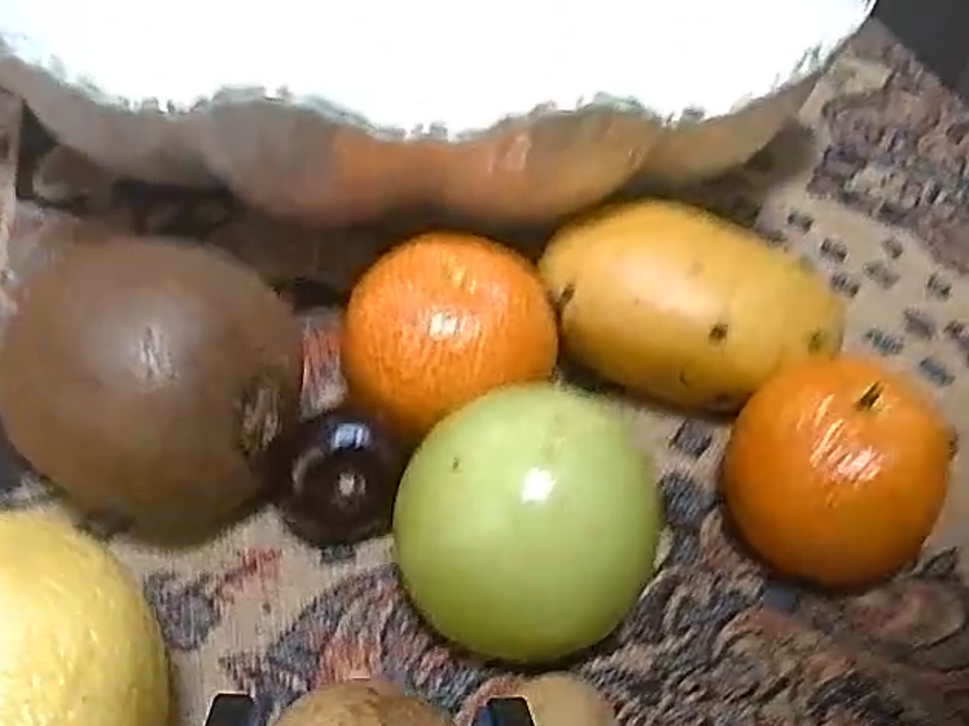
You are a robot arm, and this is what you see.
Input: Is the white scalloped bowl at (331, 2) closer to the image's right edge than to its left edge?
Output: no
Input: Suppose another picture is butted against this photo's right edge. Is the white scalloped bowl at (331, 2) nearer that shared border than the opposite edge?
Output: no
